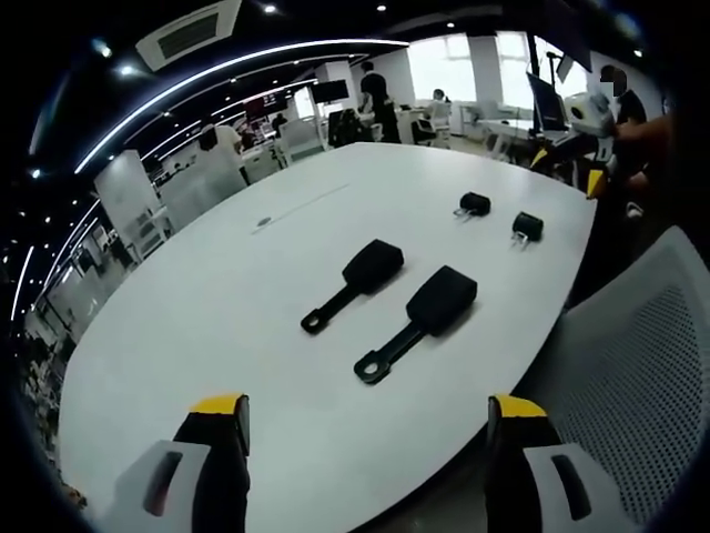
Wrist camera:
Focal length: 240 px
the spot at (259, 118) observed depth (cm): 356.4
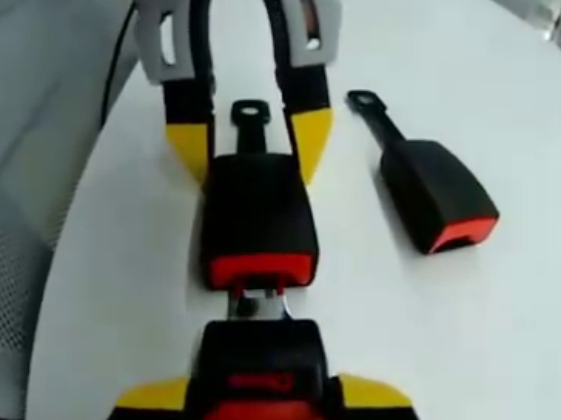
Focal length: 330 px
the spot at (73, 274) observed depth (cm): 15.1
